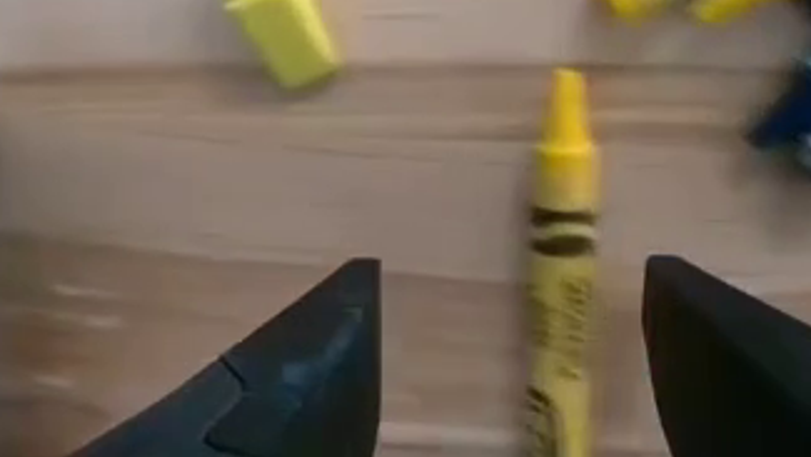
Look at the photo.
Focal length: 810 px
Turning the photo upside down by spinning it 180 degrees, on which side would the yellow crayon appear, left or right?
Left.
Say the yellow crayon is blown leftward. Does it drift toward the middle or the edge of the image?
The middle.
